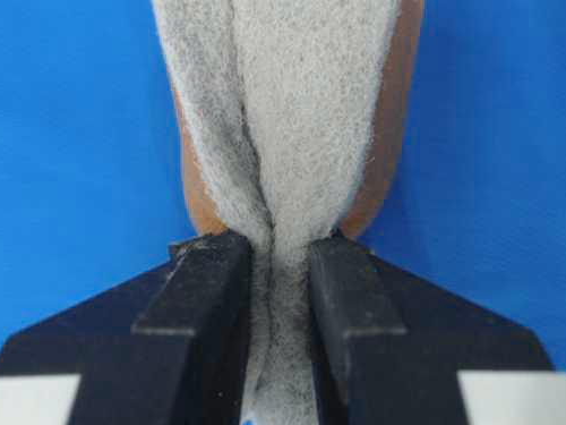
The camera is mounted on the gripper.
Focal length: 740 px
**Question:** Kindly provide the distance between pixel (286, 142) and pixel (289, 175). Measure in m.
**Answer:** 0.007 m

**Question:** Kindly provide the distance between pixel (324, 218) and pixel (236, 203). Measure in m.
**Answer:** 0.018 m

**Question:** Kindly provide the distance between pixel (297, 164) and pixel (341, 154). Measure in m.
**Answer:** 0.009 m

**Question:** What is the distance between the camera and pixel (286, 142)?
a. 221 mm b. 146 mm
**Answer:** b

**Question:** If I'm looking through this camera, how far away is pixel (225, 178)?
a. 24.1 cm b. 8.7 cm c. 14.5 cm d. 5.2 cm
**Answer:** c

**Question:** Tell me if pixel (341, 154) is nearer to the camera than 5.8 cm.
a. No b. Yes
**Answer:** a

